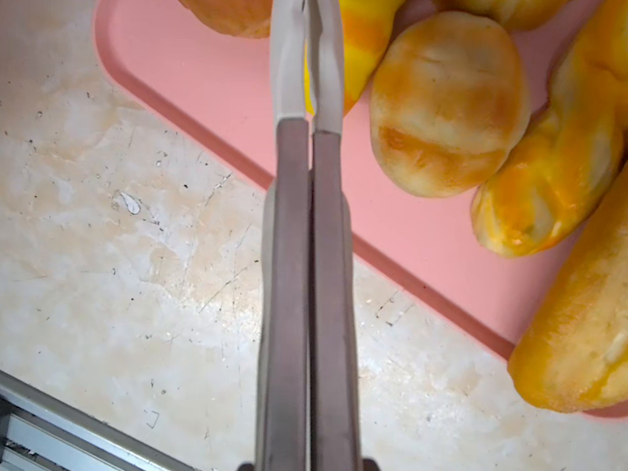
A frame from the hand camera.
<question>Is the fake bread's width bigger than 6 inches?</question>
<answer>No</answer>
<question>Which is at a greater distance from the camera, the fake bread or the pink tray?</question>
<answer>The pink tray</answer>
